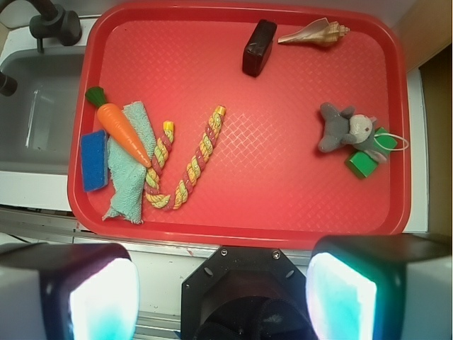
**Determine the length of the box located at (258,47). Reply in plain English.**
I'd say 0.065 meters.

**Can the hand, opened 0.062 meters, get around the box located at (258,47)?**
yes

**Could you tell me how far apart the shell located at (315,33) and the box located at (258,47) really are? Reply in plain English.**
approx 0.086 meters

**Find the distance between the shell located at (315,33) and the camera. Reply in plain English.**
About 0.283 meters.

